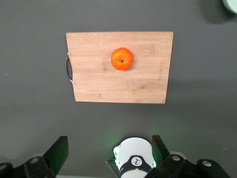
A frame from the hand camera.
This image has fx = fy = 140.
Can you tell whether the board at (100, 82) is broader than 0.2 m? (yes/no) yes
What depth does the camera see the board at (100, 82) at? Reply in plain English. The distance between the lens and the board at (100, 82) is 50.0 cm.
